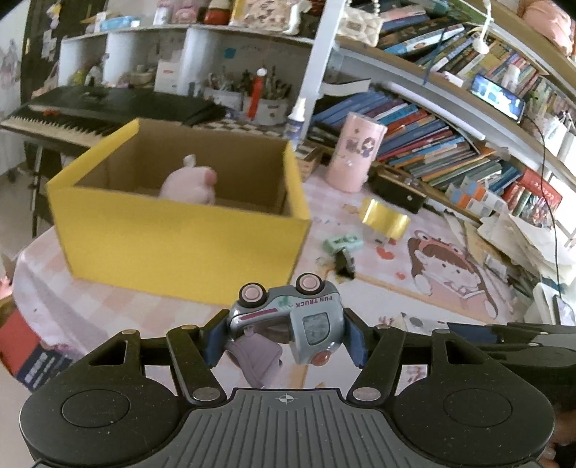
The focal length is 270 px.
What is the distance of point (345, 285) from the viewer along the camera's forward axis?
0.335 meters

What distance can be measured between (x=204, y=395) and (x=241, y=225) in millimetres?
156

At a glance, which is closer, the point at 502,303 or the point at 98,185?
the point at 98,185

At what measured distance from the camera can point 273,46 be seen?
775mm

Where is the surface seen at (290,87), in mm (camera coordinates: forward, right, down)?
(808, 8, -481)

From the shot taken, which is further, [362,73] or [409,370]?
[362,73]

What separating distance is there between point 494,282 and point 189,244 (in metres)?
0.577

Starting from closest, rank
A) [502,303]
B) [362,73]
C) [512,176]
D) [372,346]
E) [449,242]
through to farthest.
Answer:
[372,346] → [502,303] → [449,242] → [512,176] → [362,73]

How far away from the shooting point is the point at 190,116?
1.957 ft

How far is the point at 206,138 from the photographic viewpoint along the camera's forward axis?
356 millimetres

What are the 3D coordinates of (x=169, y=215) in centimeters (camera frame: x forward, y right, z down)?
(19.3, -9.0, -1.5)

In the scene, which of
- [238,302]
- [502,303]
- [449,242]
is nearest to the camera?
[238,302]

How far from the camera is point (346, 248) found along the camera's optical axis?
372mm

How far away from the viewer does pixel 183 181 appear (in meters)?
0.302

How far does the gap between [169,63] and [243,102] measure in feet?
0.971

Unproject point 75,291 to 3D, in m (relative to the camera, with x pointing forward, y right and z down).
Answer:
(0.218, -0.224, 0.057)

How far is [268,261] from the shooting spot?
0.230 metres

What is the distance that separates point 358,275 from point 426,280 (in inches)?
5.08

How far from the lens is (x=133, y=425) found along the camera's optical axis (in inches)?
1.64

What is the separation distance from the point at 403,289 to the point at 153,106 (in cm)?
73.1

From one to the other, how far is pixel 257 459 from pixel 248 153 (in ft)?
1.228

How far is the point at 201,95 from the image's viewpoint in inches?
31.11

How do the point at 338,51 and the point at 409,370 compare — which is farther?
the point at 338,51
